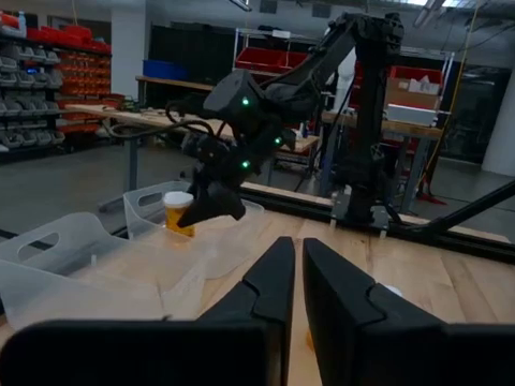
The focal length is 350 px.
Question: Shift the hand to face the larger bin near [55, 290]: how much over and up or down? Reply in plain English.
Answer: 217 mm to the left and 141 mm down, then it's aligned.

Question: What's the along-axis gap between the gripper tips and the larger bin near [55, 290]? Reply in plain English.
Answer: 182 mm.

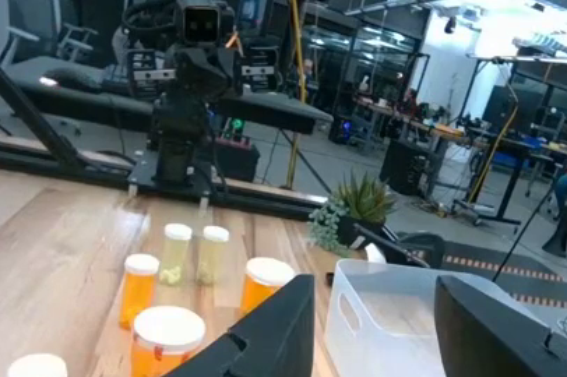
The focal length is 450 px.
Question: Shift the hand to face the white cap near [38, 370]: how much over and up or down? Reply in plain English.
Answer: 170 mm to the left and 105 mm down, then it's aligned.

Question: What's the along-axis gap between the gripper tips and the white cap near [38, 370]? Reply in plain English.
Answer: 98 mm.

